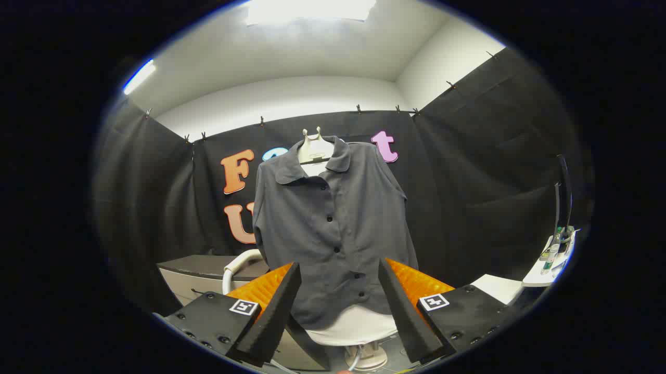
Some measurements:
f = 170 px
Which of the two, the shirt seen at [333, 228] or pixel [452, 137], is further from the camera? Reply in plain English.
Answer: As for the shirt seen at [333, 228] and pixel [452, 137], the farther away is pixel [452, 137].
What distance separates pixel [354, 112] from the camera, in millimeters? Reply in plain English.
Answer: Along the camera's viewing axis, pixel [354, 112] is 1476 millimeters out.
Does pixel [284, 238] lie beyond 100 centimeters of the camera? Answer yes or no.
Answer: No.
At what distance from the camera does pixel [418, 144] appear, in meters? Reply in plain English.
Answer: The camera sees pixel [418, 144] at a depth of 1.381 meters.
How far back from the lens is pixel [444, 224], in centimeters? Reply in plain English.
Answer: Pixel [444, 224] sits 123.1 centimeters from the camera.
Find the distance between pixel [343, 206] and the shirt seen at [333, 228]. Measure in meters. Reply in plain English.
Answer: The distance from pixel [343, 206] to the shirt seen at [333, 228] is 0.084 meters.
